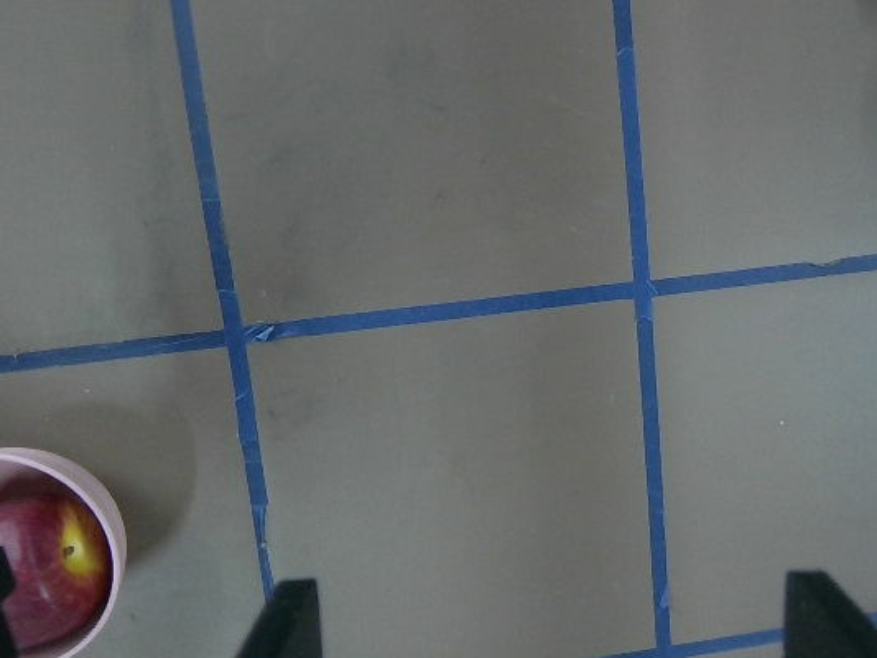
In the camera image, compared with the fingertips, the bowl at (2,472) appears higher.
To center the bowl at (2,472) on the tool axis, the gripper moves 0.282 meters to the left and 0.054 meters down.
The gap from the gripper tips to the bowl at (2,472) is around 0.380 meters.
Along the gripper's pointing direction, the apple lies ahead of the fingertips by 0.217 meters.
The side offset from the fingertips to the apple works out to 0.237 meters to the left.
